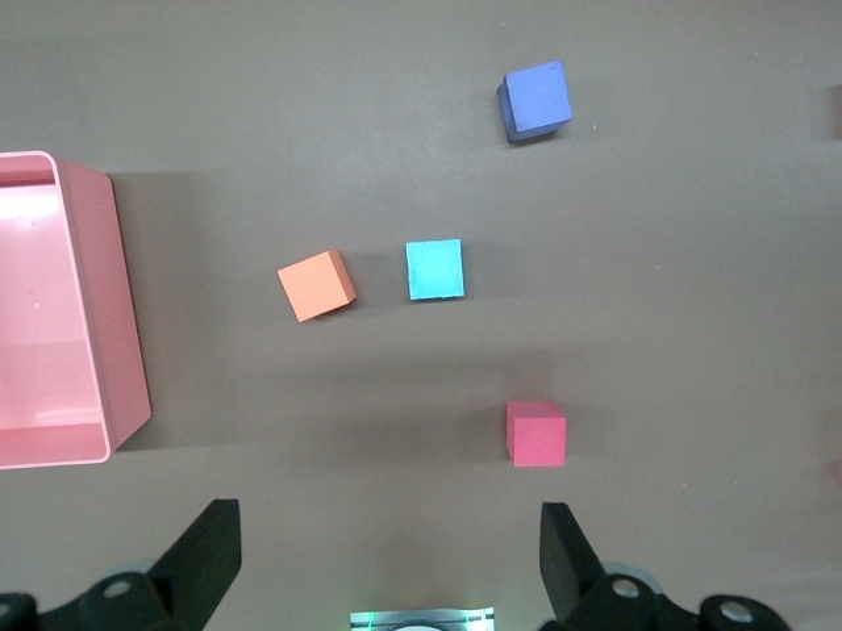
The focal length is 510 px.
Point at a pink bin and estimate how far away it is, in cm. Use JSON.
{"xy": [74, 397], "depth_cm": 63.2}
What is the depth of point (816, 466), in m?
0.648
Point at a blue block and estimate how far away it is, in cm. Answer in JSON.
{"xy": [434, 262], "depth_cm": 54.9}
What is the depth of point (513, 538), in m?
0.668
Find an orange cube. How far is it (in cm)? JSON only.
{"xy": [317, 283], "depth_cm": 54.8}
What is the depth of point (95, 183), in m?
0.553
